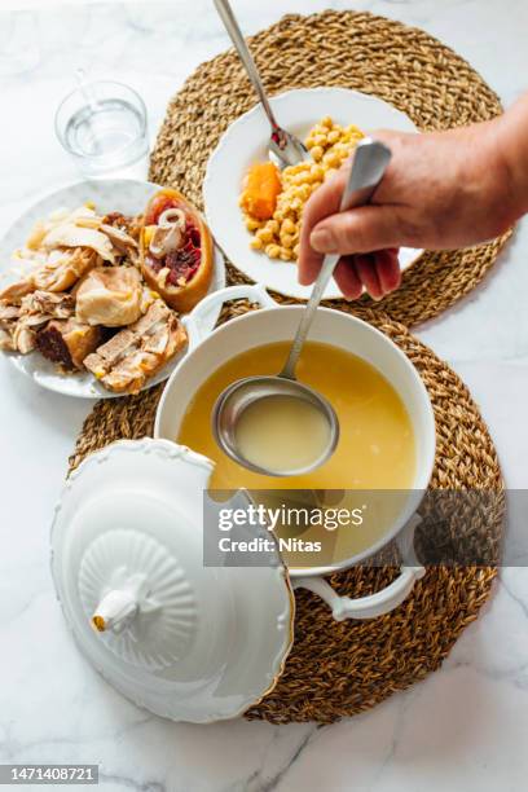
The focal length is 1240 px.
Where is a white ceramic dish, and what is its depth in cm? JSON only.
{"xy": [348, 342], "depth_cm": 104.4}
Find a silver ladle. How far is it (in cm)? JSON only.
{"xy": [285, 381], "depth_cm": 103.4}
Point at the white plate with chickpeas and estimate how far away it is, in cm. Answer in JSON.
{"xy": [284, 194], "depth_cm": 118.4}
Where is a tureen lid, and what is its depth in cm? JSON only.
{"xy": [163, 586], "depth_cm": 91.5}
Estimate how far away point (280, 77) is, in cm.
124.7
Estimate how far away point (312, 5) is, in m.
1.307
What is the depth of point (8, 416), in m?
1.169
